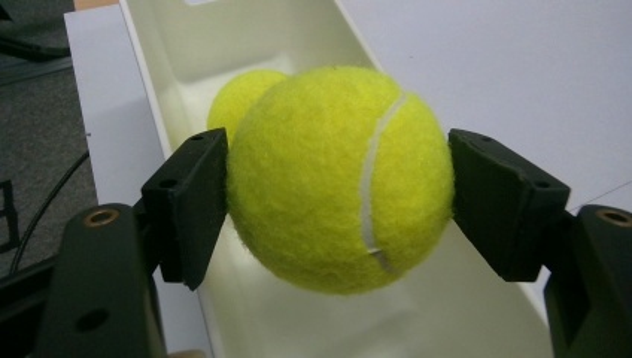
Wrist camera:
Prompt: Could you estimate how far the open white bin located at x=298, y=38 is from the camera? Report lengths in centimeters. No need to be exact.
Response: ~22 cm

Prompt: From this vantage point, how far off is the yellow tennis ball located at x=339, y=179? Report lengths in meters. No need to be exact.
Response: ~0.08 m

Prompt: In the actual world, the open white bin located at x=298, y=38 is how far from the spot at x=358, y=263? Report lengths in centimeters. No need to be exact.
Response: ~19 cm

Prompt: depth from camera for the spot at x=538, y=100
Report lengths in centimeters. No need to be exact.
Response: ~26 cm

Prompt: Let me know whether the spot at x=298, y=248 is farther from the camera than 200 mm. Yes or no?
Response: No

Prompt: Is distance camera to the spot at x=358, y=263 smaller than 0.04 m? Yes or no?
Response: No

